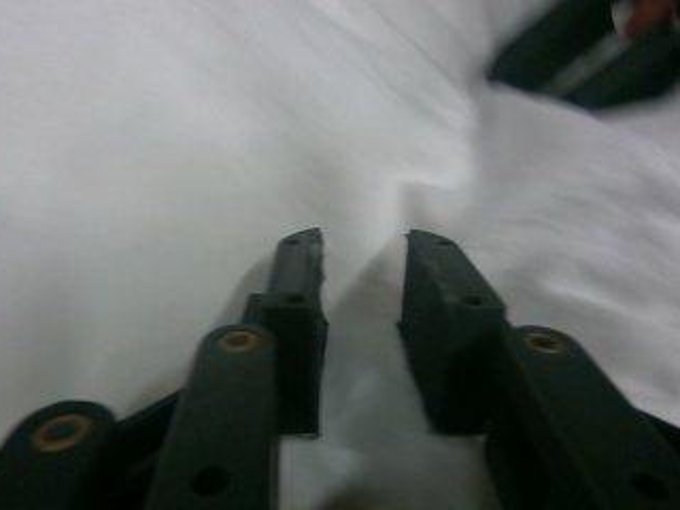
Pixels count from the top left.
Question: Find the distance between point (251, 75) and the camera. (Unit: inches) Reply in plain English.
Answer: Depth: 7 in.

Question: Can you tell if point (321, 162) is closer to the camera than point (498, 402)? True or false?
Answer: False.

Question: what is distance between point (498, 402) and point (251, 75)
(Unit: inches) Reply in plain English.
Answer: Somewhere around 6 in.

Question: How far away from the viewer does point (171, 358) sit, in inches? Reply in plain English.
Answer: That's 5 in.

